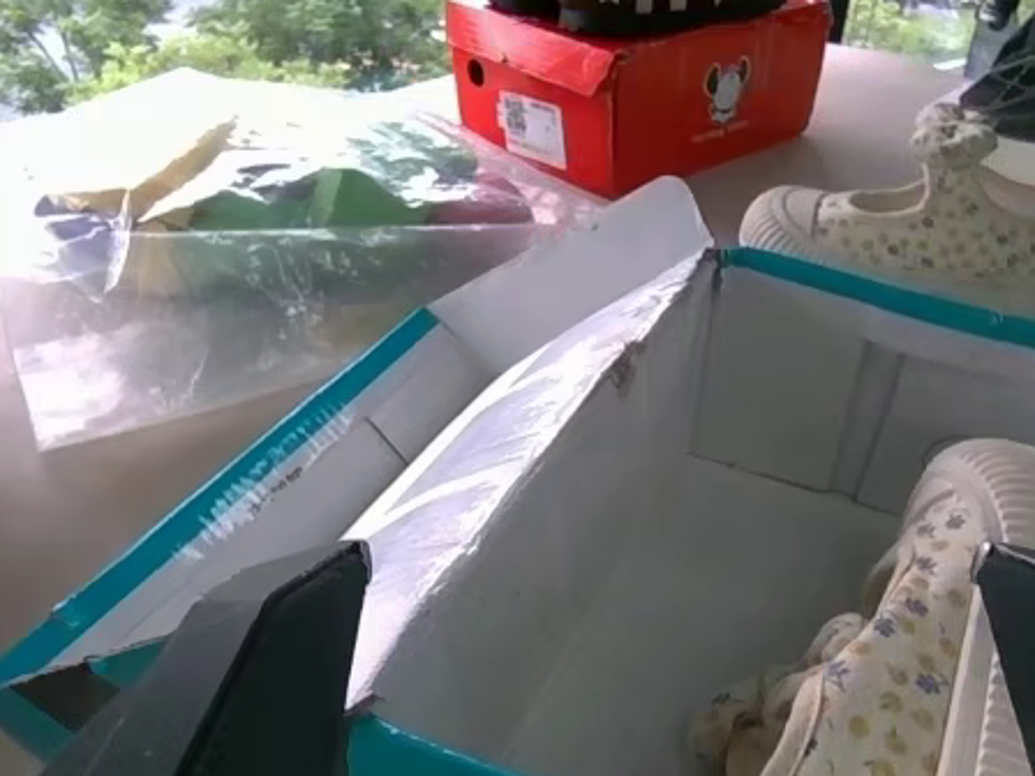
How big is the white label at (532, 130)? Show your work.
Real span ≈ 2.7 cm
Edges: (532, 100), (532, 158)
Span in the image = 158 − 100 = 58 px
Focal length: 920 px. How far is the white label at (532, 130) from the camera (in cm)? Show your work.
Depth = focal length × real span ÷ span in the image = 920 × 2.7 ÷ 58 = 42.8 cm
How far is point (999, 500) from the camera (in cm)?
23.1
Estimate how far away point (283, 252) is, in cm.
32.4
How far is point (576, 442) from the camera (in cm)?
22.8
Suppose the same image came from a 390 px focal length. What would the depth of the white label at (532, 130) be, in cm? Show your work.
Depth = focal length × real span ÷ span in the image = 390 × 2.7 ÷ 58 = 18.2 cm
